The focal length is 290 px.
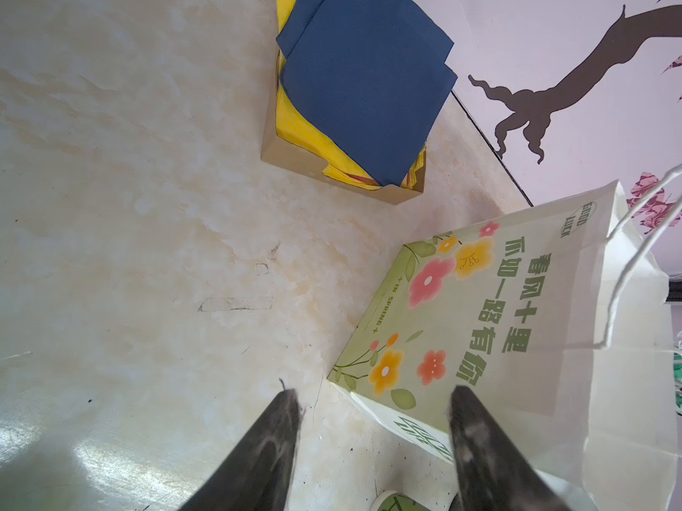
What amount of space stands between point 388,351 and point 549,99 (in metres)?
0.56

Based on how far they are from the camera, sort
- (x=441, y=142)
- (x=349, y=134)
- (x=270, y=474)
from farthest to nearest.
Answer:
(x=441, y=142), (x=349, y=134), (x=270, y=474)

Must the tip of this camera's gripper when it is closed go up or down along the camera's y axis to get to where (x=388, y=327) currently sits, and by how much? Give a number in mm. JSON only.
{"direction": "down", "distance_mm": 28}

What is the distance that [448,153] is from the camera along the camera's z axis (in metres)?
0.51

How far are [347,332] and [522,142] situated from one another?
22.27 inches

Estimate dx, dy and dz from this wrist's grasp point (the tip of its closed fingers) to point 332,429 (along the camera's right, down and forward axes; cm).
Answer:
(-1.8, 14.2, 24.8)

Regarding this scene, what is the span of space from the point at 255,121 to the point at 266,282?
175 millimetres

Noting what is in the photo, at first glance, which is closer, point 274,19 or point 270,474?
point 270,474

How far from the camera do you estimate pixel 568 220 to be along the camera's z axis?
215mm

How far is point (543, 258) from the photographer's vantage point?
21.3cm

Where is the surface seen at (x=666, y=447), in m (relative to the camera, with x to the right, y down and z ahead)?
(0.224, 0.124, 0.177)

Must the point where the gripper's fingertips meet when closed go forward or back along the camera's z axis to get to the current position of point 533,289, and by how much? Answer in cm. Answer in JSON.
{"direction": "forward", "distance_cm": 10.5}

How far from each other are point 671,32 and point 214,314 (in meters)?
0.71

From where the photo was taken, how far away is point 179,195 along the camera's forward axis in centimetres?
29.4

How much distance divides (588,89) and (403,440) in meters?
0.64

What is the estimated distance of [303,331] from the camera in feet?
1.11

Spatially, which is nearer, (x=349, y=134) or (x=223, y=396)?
(x=223, y=396)

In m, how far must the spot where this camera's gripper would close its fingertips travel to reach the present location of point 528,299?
0.17

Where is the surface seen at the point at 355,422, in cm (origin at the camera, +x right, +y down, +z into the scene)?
(2.0, 19.1, 35.9)

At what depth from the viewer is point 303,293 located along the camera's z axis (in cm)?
34.4

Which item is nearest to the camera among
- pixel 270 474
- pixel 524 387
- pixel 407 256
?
pixel 270 474

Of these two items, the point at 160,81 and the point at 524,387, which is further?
the point at 160,81

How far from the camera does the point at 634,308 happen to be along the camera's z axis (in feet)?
0.76

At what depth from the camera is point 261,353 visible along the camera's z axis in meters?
0.32

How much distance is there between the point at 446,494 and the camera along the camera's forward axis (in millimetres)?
416

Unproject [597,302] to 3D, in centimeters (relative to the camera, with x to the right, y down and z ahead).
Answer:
(14.7, 2.5, 14.9)

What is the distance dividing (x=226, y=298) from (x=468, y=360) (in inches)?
9.17
